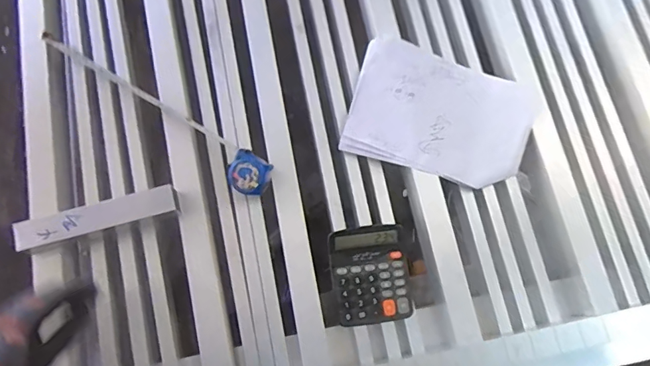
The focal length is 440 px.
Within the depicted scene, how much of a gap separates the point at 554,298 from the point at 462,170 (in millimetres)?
258

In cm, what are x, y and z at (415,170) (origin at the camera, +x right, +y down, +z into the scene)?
(14.8, -2.1, 72.4)

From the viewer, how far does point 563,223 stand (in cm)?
76.2

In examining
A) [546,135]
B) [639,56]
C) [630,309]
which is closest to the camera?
[630,309]

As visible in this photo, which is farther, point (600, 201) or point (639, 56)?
point (639, 56)

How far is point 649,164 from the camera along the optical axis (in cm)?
81.1

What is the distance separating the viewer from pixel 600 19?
85.8cm

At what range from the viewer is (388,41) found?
781mm

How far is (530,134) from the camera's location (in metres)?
0.756

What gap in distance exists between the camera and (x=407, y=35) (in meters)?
0.784

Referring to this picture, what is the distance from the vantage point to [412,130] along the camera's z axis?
2.401 feet

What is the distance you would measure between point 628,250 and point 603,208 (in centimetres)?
7.8

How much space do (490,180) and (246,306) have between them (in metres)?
0.447

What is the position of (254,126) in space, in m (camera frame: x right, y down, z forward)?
(-0.122, -0.098, 0.767)

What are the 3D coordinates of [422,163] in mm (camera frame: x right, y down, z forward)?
(160, -32, 725)

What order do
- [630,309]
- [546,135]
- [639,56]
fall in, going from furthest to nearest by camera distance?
[639,56] > [546,135] > [630,309]

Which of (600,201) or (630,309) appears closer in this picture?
(630,309)

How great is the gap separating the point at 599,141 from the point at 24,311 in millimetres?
917

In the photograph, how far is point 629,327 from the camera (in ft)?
2.226

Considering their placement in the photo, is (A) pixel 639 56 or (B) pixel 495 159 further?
(A) pixel 639 56

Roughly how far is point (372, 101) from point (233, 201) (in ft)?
0.929

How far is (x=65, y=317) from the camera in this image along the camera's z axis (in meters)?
0.512

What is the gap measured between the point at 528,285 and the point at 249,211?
474 mm
